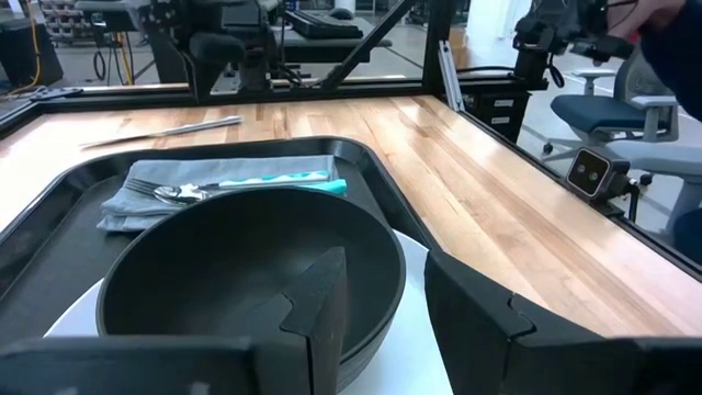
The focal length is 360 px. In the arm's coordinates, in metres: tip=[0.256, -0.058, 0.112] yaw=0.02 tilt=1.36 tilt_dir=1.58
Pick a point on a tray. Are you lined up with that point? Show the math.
Tray: at (59, 254)
Going straight down, the gripper lands: below the picture
Error right in the picture ≈ -0.277 m
Error up in the picture ≈ 0.163 m
Picture right, in the arm's axes = (cos(yaw), sin(yaw)) = (cos(0.02), sin(0.02)) = (1.000, 0.020)
Picture up, in the arm's axes = (-sin(yaw), cos(yaw)) = (-0.020, 1.000)
Move = error right · picture right + error up · picture up = -0.277 · (1.000, 0.020) + 0.163 · (-0.020, 1.000) = (-0.280, 0.157) m
New position = tip + move = (0.256, -0.058) + (-0.280, 0.157) = (-0.024, 0.099) m
Distance to move = √((-0.280)² + 0.157²) = 0.321 m
Lined up (within 0.02 m)? 0.321 ≥ 0.02, so no
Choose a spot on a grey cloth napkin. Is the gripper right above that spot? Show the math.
Grey cloth napkin: at (133, 210)
Going straight down, the gripper lands: below the picture
Error right in the picture ≈ -0.222 m
Error up in the picture ≈ 0.201 m
Picture right, in the arm's axes = (cos(yaw), sin(yaw)) = (cos(0.02), sin(0.02)) = (1.000, 0.020)
Picture up, in the arm's axes = (-sin(yaw), cos(yaw)) = (-0.020, 1.000)
Move = error right · picture right + error up · picture up = -0.222 · (1.000, 0.020) + 0.201 · (-0.020, 1.000) = (-0.226, 0.197) m
New position = tip + move = (0.256, -0.058) + (-0.226, 0.197) = (0.030, 0.139) m
Distance to move = √((-0.226)² + 0.197²) = 0.300 m
Lined up (within 0.02 m)? 0.300 ≥ 0.02, so no
